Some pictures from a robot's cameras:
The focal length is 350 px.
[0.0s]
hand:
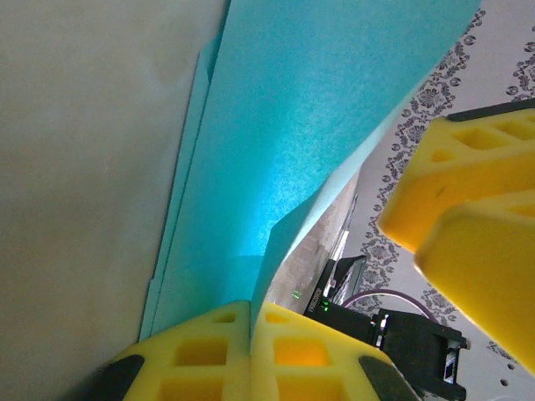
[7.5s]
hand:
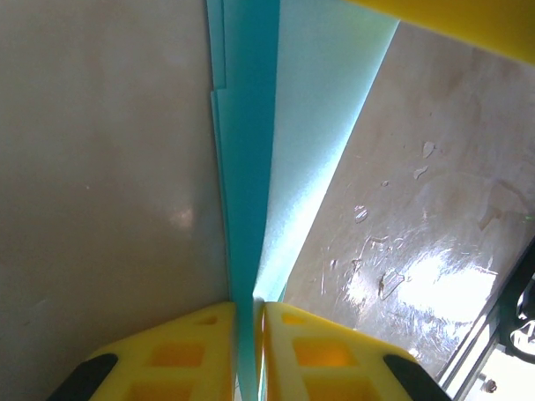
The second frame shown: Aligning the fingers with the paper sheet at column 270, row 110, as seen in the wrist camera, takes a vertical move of 2.1 in up.
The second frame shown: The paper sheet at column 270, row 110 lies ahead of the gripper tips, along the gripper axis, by 0.5 in.
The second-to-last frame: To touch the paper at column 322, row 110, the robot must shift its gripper 0.6 in right, 2.2 in up and 0.1 in forward.
